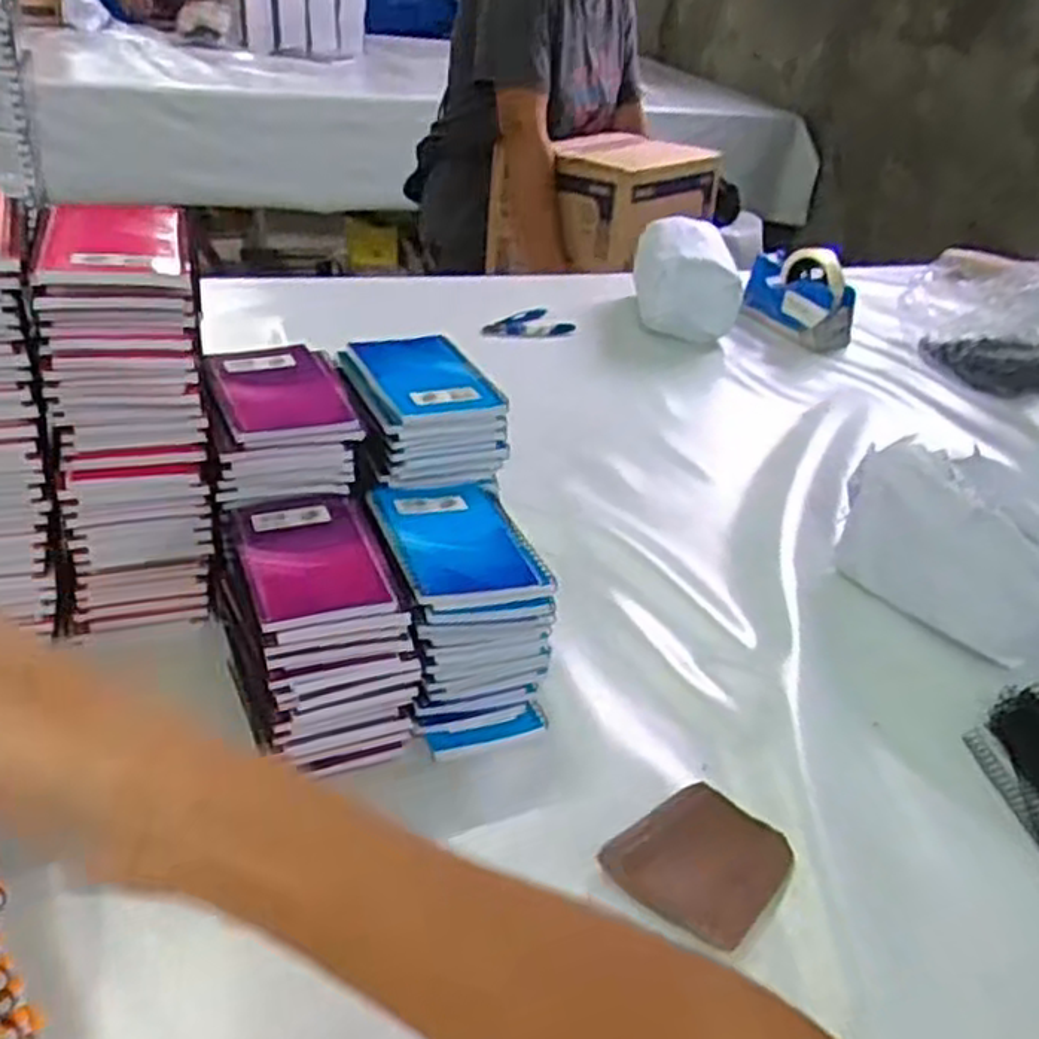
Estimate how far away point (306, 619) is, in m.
0.60
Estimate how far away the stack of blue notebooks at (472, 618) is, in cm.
69.4
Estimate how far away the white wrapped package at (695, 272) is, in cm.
138.4
